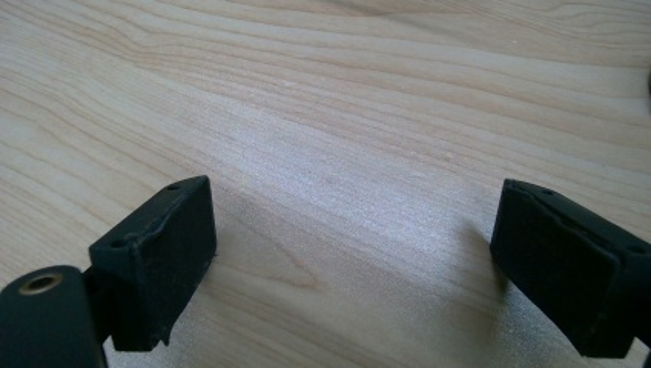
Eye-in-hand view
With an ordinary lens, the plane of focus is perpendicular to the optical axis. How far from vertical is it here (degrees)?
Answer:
64
